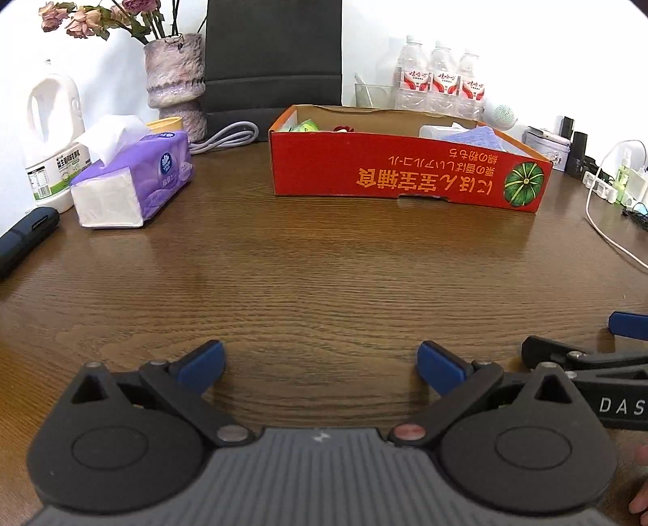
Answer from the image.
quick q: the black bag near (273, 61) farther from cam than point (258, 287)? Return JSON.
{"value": true}
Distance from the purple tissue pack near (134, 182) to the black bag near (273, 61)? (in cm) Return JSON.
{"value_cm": 35.6}
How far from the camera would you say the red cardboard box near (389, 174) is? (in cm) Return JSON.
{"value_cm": 28.8}
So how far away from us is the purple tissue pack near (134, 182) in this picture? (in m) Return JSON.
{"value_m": 0.235}
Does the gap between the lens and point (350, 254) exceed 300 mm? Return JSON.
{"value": false}
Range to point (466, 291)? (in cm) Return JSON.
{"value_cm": 19.5}
